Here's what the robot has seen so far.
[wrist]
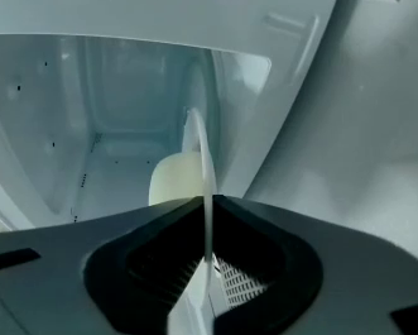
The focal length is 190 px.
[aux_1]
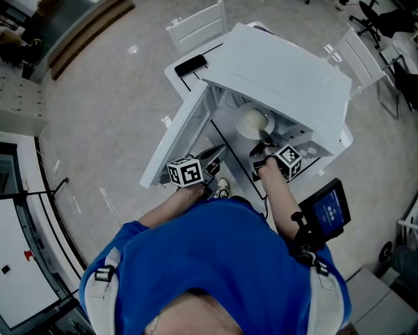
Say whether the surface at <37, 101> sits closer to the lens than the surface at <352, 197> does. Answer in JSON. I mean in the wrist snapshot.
{"value": false}
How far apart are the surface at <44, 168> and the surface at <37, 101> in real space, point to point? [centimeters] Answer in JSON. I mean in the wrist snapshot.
{"value_cm": 9.3}
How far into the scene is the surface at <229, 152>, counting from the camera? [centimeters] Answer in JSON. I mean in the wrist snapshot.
{"value_cm": 13.2}
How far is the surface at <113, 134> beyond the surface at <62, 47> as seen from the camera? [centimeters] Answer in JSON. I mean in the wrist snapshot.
{"value_cm": 18.5}
